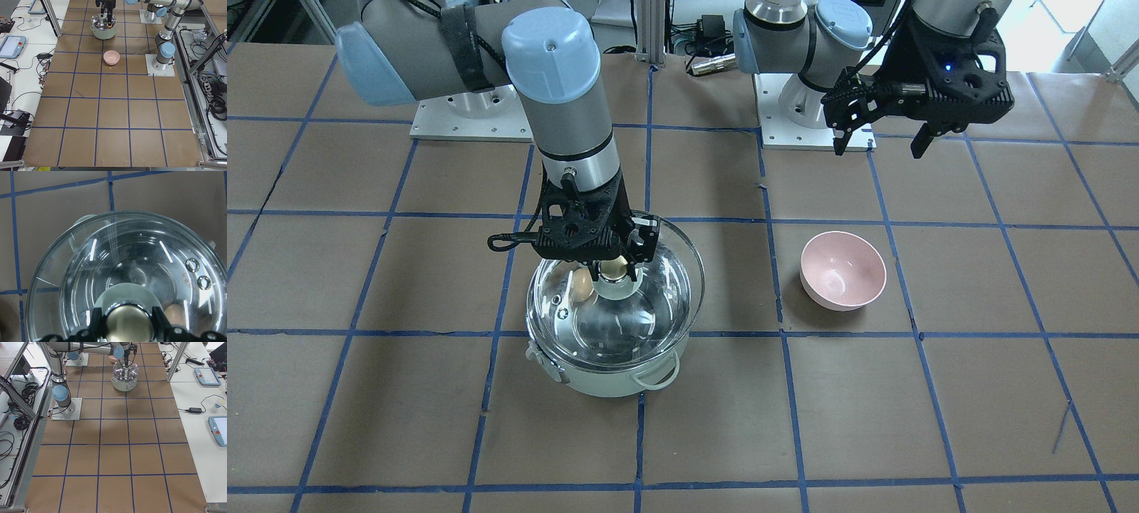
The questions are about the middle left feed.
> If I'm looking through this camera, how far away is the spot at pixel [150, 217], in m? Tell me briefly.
Relative to the camera, the spot at pixel [150, 217] sits at a depth of 0.197 meters.
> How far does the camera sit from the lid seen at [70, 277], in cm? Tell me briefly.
Looking through the camera, the lid seen at [70, 277] is about 23.5 centimeters away.
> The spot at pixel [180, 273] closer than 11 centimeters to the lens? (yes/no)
no
